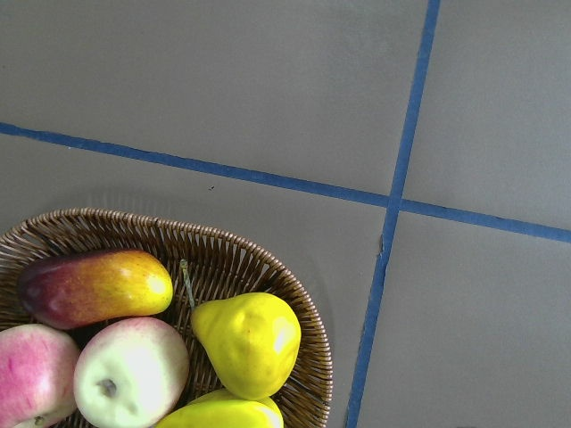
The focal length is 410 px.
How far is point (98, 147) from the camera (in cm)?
37.6
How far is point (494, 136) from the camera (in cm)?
34.8
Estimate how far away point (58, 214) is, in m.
0.326
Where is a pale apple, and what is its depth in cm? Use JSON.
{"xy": [131, 369], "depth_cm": 28.4}
